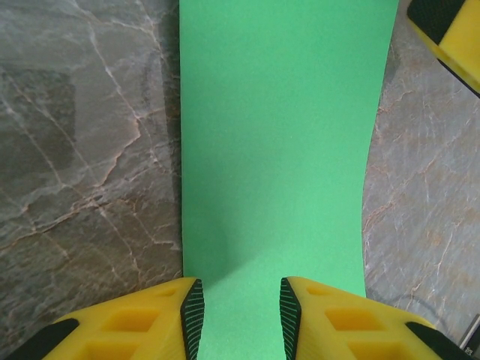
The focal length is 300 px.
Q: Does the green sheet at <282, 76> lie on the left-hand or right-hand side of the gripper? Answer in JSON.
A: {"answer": "right"}
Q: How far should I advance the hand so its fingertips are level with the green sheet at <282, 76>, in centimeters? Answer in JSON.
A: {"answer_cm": 3.5}
